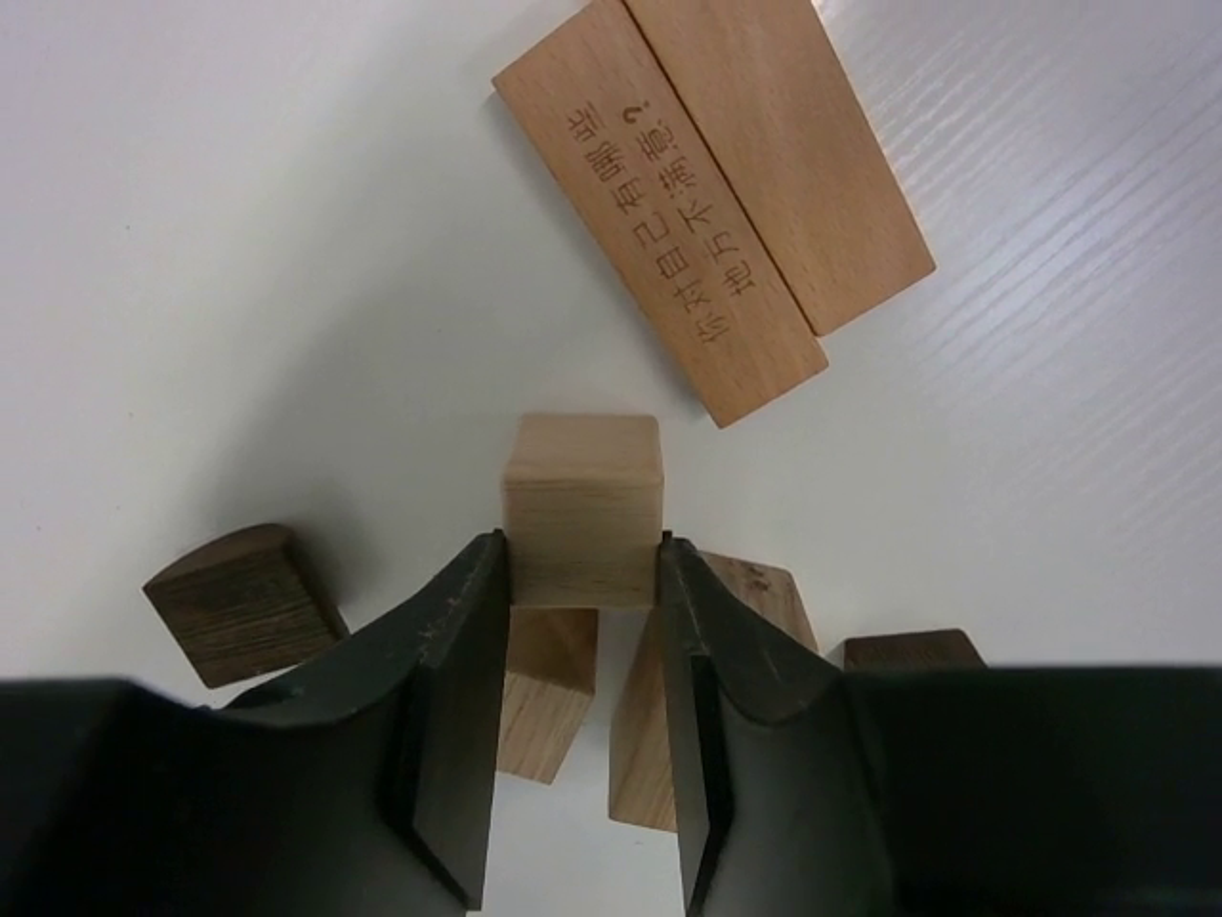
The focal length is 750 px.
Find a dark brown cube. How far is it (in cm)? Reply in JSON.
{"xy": [243, 602], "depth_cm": 16.2}
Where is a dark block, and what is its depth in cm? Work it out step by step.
Position in the image: (927, 650)
Edges: (844, 653), (973, 648)
Size in pixels = √((973 - 844)² + (653 - 648)²) = 129 px
Actual size ≈ 3.0 cm
Distance from the camera = focal length × actual size / size in pixels = 750 × 3.0 / 129 = 17.4 cm
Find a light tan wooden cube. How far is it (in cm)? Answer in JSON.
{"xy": [554, 640], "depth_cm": 16.5}
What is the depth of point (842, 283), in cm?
13.5
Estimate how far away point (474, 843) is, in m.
0.11
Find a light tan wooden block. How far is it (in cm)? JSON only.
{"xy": [583, 472], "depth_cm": 13.6}
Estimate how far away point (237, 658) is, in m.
0.17
